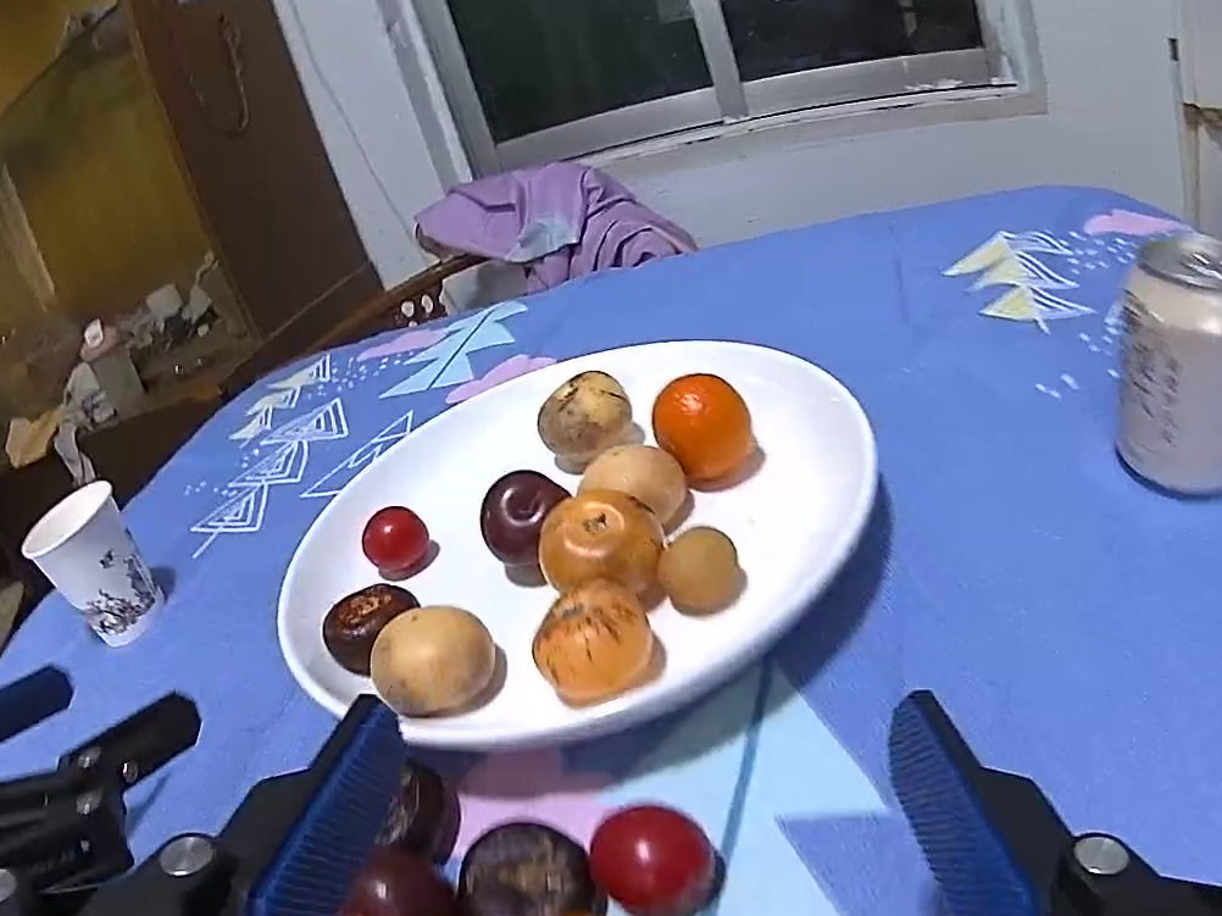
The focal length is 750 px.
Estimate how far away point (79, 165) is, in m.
1.199
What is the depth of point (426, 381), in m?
0.544
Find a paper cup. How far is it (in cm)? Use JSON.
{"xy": [84, 550], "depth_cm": 34.1}
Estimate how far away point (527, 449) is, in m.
0.397
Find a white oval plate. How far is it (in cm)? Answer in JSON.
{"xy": [796, 517], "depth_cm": 29.2}
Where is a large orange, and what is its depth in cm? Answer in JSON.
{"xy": [701, 418], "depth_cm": 30.6}
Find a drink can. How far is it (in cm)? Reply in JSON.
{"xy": [1195, 292], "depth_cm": 20.4}
